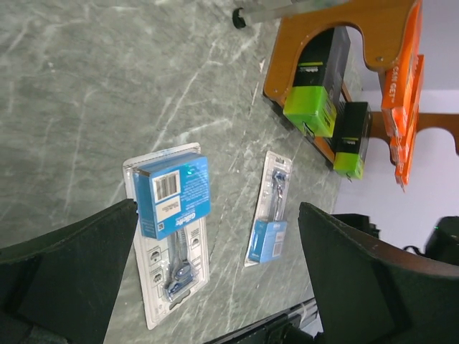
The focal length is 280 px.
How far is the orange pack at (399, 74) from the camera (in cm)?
34.7
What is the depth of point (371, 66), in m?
0.349
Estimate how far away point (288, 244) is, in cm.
61.5
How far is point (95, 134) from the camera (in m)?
0.230
